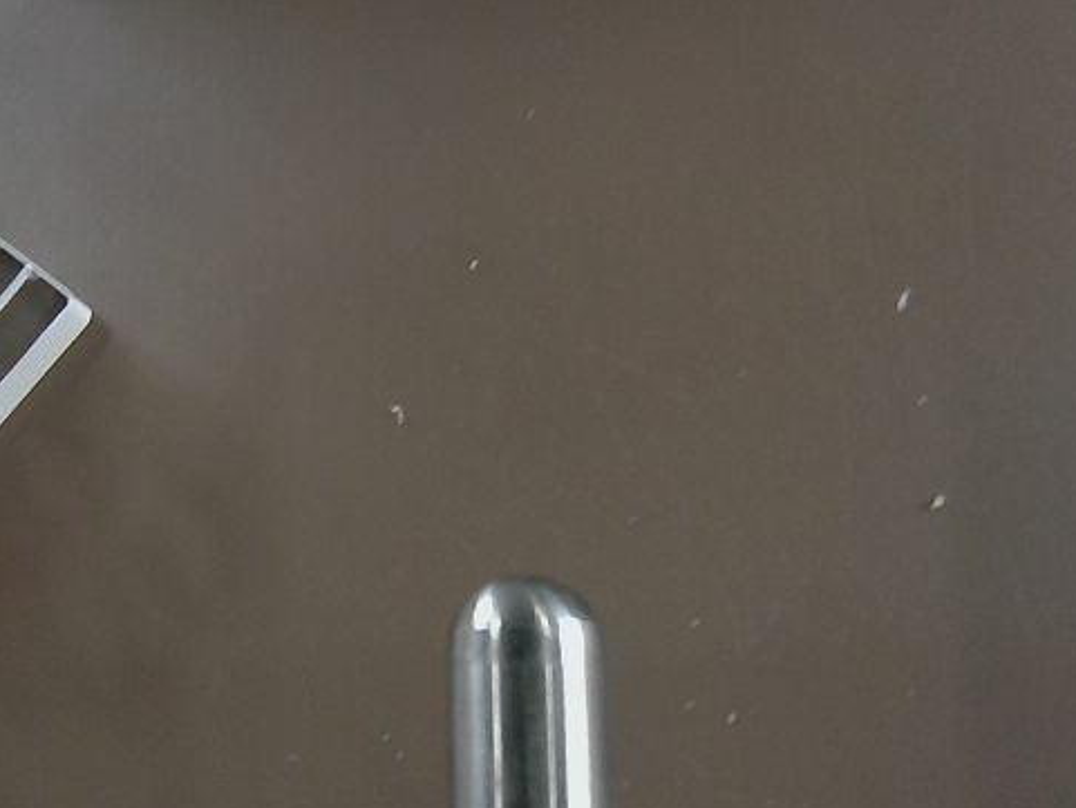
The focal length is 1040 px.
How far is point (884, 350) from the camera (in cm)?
34.0
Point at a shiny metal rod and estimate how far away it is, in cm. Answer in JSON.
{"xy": [531, 788], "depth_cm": 12.9}
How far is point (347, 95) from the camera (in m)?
0.405
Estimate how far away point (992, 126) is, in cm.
35.6
